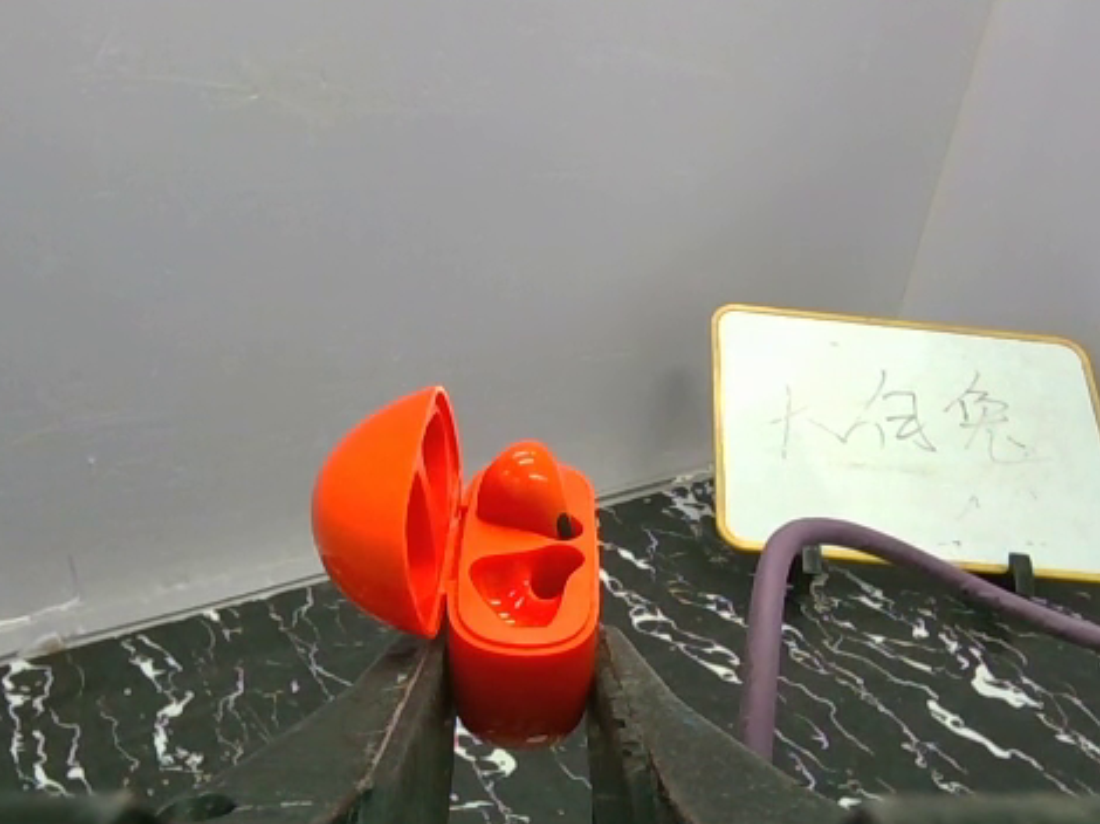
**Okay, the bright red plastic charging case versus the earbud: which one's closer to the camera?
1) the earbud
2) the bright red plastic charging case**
2

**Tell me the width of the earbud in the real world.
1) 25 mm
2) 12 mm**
2

